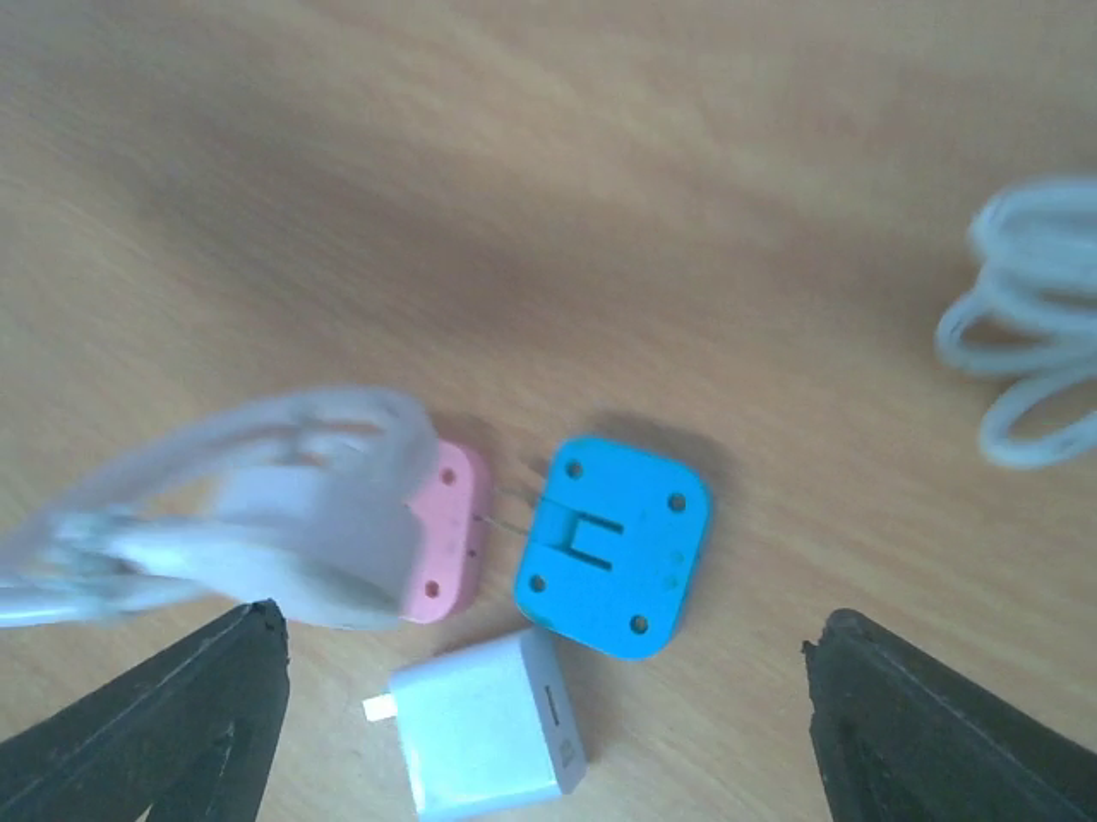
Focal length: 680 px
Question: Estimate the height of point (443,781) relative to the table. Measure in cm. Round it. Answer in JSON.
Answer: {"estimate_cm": 3}

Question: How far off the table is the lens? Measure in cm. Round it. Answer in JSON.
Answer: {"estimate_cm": 23}

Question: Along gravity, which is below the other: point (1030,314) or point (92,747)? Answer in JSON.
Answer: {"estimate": "point (1030,314)"}

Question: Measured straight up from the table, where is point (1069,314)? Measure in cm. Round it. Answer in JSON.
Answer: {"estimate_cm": 3}

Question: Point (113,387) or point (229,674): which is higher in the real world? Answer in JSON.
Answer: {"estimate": "point (229,674)"}

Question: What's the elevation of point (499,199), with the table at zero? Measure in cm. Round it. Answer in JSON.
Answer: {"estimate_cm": 0}

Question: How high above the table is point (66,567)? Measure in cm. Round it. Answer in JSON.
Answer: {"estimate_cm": 14}

